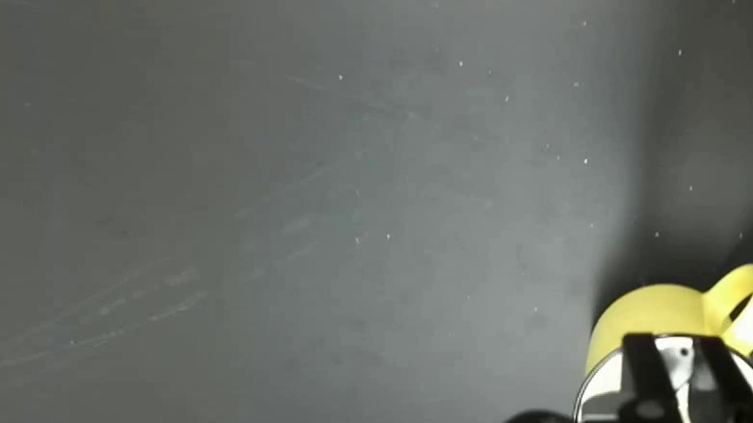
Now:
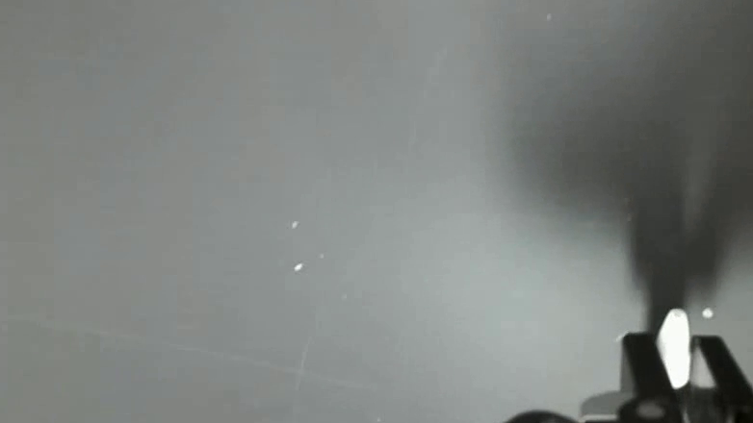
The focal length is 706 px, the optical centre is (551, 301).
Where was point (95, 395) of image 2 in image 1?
out of view
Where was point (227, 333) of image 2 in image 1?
out of view
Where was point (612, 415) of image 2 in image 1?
on the gripper
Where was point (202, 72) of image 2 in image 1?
out of view
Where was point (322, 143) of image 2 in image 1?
out of view
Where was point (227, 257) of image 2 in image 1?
out of view
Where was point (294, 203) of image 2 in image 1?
out of view
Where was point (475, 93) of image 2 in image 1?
out of view
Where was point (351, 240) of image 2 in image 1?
out of view
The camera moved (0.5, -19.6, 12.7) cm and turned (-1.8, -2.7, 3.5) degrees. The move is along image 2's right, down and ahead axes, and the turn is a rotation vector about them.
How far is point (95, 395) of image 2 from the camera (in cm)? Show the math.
Same point in image 1: out of view, so can't triangulate
Estimated depth ≈ 23.7 cm
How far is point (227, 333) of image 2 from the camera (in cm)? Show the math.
Same point in image 1: out of view, so can't triangulate
Estimated depth ≈ 22.2 cm
